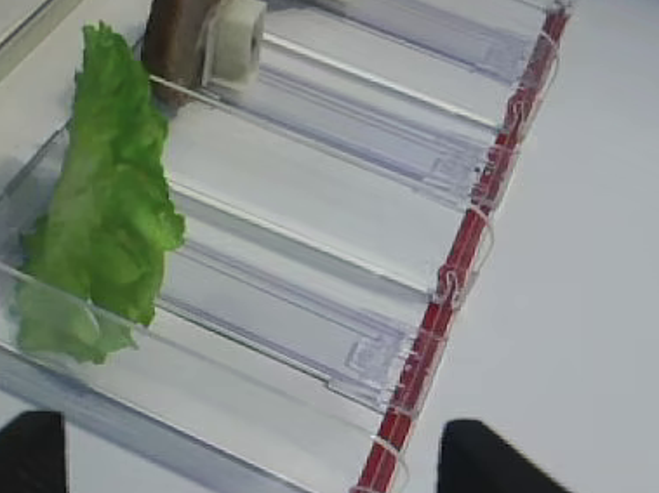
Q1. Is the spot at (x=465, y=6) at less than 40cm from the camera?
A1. No

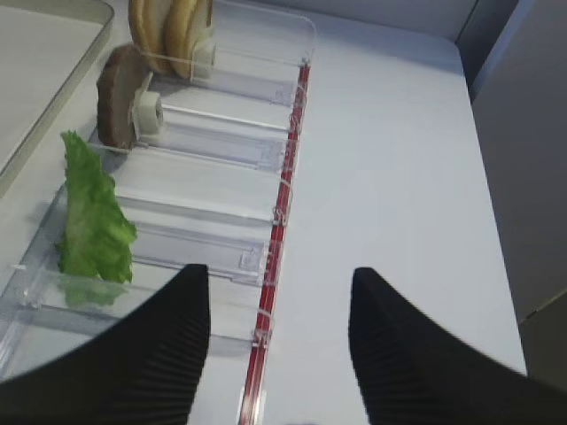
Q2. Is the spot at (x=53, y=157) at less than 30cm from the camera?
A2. No

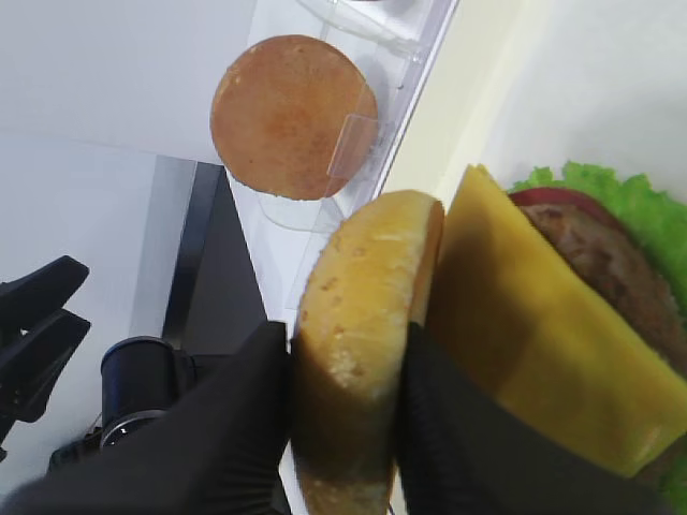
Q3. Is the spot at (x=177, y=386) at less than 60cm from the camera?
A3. Yes

